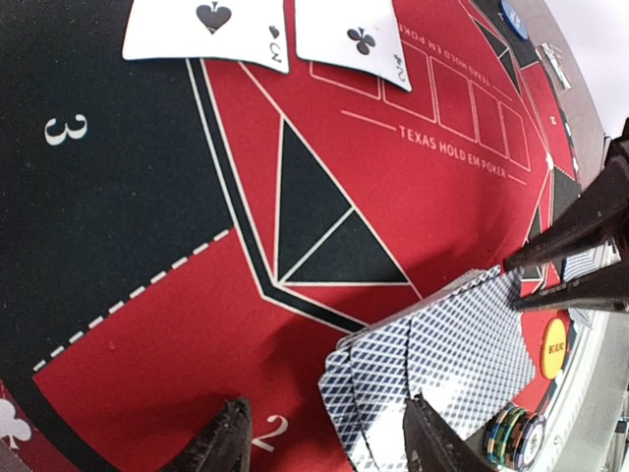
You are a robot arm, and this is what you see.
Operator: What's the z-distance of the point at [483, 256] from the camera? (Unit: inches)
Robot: 6.5
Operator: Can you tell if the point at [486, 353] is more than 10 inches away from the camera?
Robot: no
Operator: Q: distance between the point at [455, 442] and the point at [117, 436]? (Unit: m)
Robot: 0.093
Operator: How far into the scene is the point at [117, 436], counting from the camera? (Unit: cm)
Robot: 7.4
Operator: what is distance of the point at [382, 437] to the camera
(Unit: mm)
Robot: 98
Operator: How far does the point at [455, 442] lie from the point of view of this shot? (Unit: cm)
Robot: 6.4
